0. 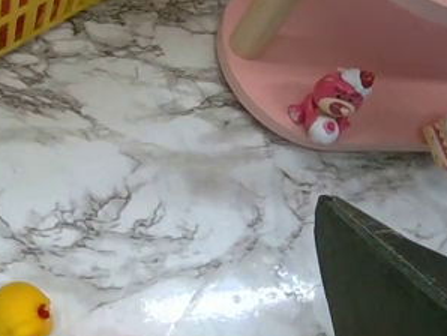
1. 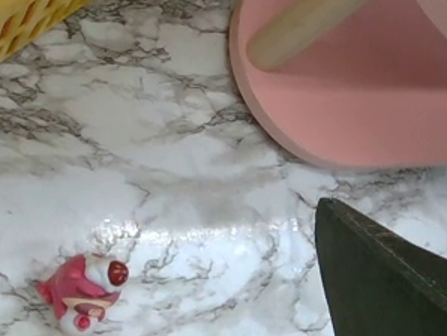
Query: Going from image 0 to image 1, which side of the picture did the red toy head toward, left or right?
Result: Left
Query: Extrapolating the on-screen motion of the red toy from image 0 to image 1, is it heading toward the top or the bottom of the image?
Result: The bottom
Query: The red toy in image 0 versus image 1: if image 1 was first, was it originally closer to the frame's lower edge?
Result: Yes
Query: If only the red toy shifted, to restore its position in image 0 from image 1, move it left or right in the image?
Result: Right
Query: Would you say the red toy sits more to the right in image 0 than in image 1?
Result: Yes
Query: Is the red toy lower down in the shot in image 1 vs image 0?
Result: Yes
